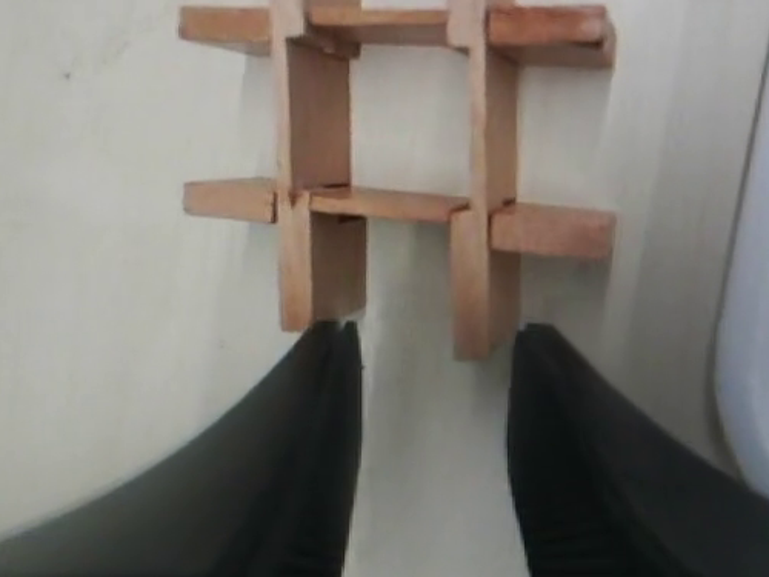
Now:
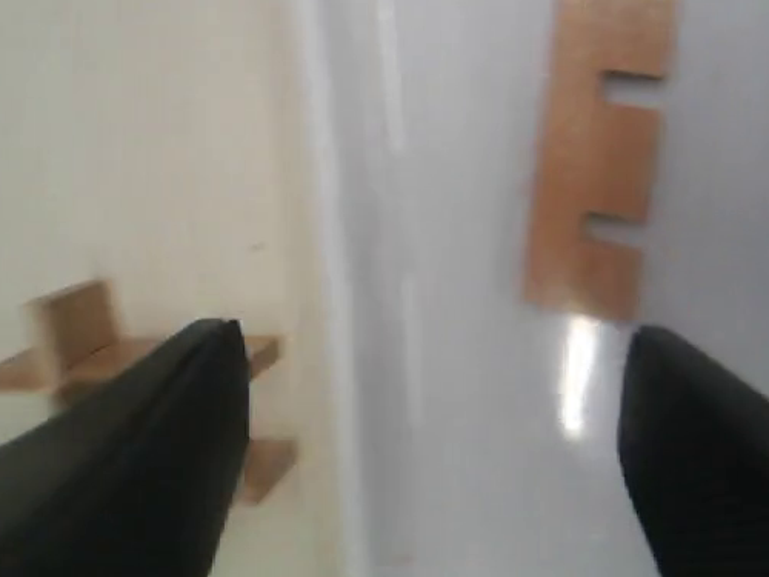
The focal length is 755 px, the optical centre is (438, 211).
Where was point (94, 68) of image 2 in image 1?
out of view
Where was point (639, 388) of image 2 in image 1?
on the gripper
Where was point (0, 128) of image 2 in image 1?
out of view
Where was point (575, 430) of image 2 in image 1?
out of view
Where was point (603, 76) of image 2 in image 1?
out of view
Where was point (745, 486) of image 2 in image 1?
on the gripper
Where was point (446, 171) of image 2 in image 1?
out of view
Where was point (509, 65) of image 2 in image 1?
out of view
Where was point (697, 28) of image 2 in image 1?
out of view
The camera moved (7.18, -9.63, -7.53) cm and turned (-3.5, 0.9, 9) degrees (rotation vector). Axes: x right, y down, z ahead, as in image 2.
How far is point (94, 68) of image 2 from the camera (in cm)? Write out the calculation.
Match in image 1: out of view, so can't triangulate
Depth ≈ 20.6 cm
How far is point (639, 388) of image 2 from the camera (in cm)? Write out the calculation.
Match in image 1: it moves with the camera, so can't triangulate
Depth ≈ 11.0 cm
